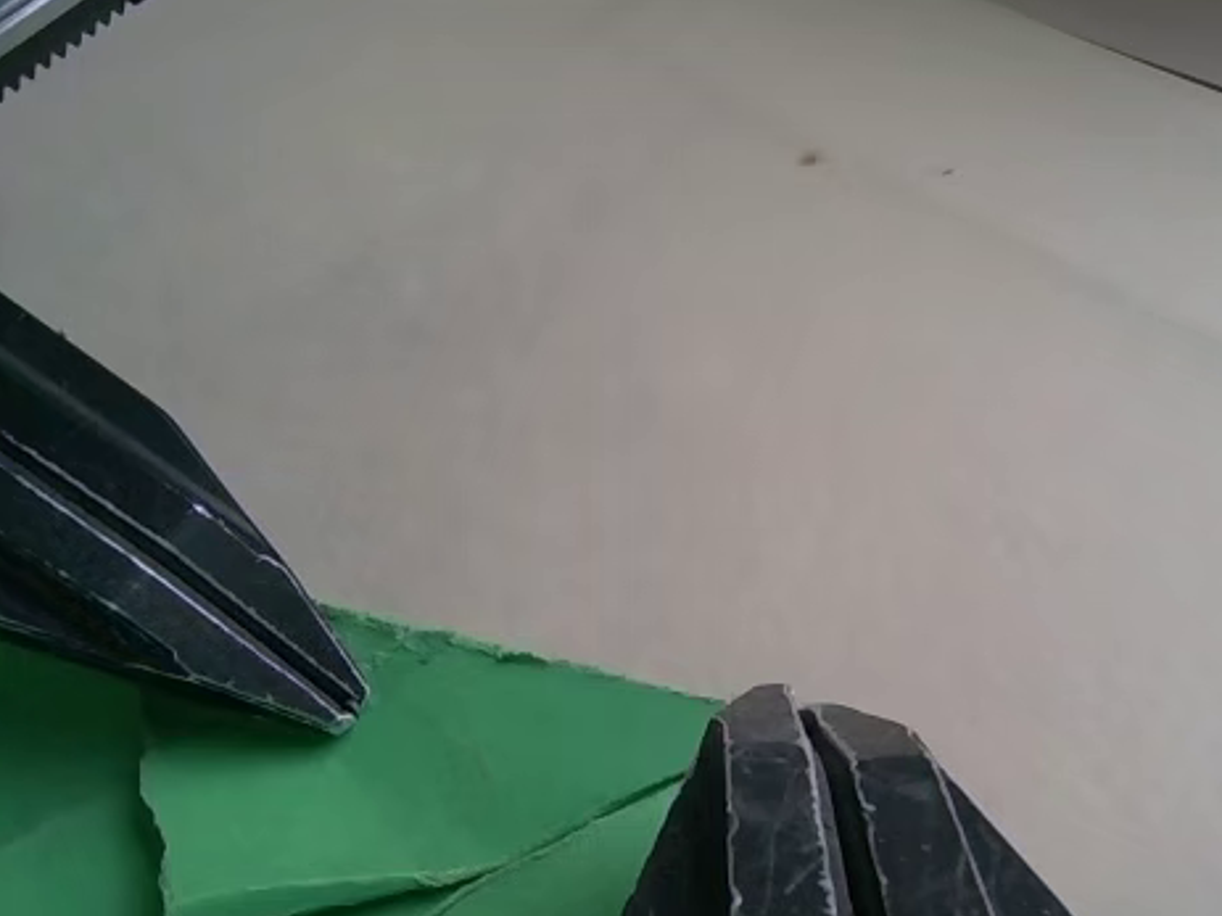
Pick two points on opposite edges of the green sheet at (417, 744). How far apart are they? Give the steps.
Physical span ≈ 6.3 cm
Edges: (148, 799), (673, 692)
Span in pixels = √((673 − 148)² + (799 − 692)²) = 536 px
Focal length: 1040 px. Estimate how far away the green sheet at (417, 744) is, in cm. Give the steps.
Depth = focal length × physical span / span in pixels = 1040 × 6.3 / 536 = 12.2 cm
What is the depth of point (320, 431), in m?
0.150
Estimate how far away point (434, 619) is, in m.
0.130
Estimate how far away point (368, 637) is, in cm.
13.0
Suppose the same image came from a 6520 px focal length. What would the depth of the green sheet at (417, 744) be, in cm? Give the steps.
Depth = focal length × physical span / span in pixels = 6520 × 6.3 / 536 = 76.6 cm
